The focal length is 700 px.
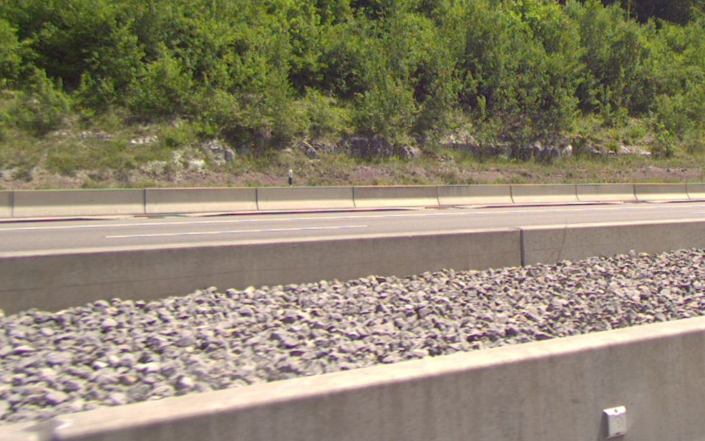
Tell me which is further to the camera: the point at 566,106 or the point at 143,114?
the point at 566,106

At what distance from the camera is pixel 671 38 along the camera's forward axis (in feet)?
169

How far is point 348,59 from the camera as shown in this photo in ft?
116

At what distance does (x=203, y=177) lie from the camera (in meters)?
27.7

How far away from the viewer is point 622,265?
5237mm

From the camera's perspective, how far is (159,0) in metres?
31.7

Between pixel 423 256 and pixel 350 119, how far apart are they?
29.5 metres

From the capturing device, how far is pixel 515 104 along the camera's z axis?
36.8 metres

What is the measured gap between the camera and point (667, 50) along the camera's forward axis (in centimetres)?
5107

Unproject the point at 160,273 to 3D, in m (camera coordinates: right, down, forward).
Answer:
(-1.09, 0.28, 4.30)

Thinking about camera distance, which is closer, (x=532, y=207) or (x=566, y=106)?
(x=532, y=207)

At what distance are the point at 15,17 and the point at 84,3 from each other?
2.95m

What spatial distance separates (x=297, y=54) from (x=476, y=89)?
1085 cm

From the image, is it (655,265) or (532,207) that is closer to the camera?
(655,265)

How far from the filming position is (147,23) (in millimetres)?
31393

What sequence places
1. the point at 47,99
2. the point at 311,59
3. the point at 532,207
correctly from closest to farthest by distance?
1. the point at 532,207
2. the point at 47,99
3. the point at 311,59

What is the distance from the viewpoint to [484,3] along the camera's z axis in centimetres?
4048

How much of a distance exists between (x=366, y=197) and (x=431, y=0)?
21816 millimetres

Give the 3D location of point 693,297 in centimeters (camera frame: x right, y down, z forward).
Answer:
(211, 47, 419)

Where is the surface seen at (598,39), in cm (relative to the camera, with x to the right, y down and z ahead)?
(1608, -1127, 4369)

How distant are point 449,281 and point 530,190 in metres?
25.4

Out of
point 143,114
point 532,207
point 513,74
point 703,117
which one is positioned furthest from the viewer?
point 703,117

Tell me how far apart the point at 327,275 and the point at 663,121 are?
44.5 m
